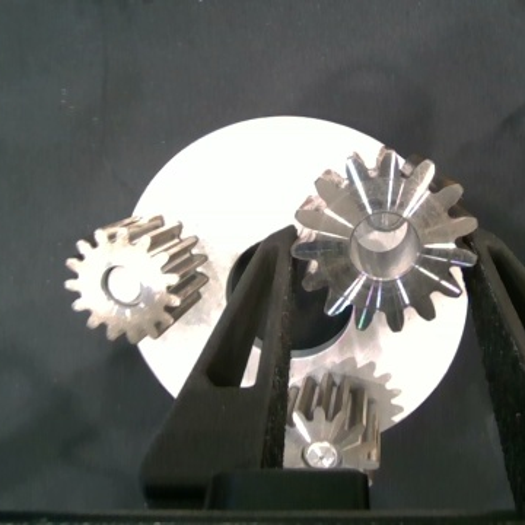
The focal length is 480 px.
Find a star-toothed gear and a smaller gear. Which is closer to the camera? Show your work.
Star-toothed gear: at (381, 232), depth ~ 10.6 cm
Smaller gear: at (139, 283), depth ~ 16.1 cm
Comparison: 10.6 < 16.1
Closer to the camera: star-toothed gear
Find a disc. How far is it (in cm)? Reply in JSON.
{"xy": [232, 187], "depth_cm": 17.7}
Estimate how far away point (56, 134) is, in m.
0.184
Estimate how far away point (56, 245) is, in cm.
19.7
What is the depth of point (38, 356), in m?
0.211
